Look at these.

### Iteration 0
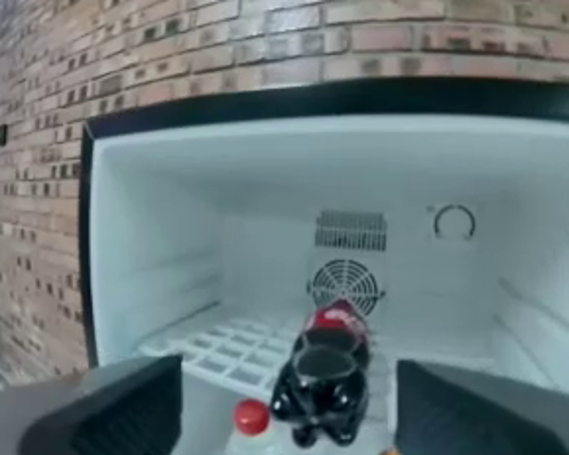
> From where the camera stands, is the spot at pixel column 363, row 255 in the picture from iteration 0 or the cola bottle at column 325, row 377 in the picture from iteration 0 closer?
cola bottle at column 325, row 377 in the picture from iteration 0

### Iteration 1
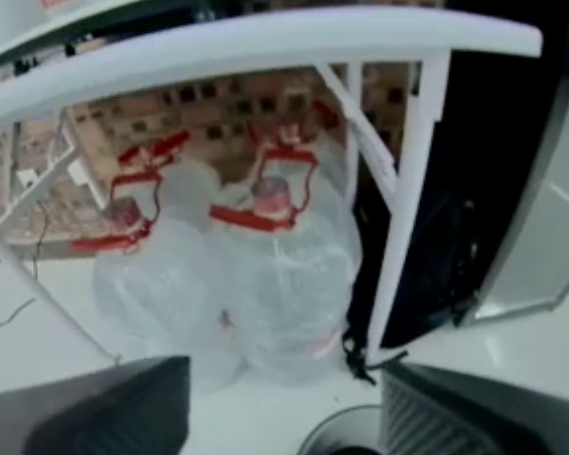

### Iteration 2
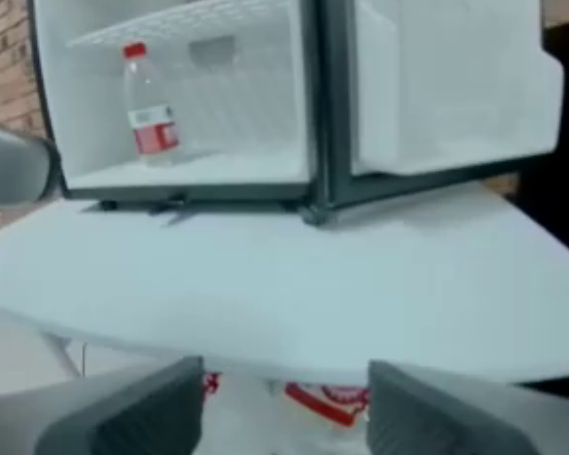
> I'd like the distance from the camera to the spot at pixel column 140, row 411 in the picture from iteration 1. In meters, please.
0.066
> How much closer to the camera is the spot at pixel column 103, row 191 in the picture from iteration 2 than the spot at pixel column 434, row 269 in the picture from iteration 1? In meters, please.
0.197
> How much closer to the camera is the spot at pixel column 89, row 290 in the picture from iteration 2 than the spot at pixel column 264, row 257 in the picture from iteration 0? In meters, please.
0.145
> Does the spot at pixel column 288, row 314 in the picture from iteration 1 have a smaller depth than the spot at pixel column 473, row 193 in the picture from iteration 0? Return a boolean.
false
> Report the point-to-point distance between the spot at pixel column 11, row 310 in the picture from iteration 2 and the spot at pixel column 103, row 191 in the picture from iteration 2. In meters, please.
0.221
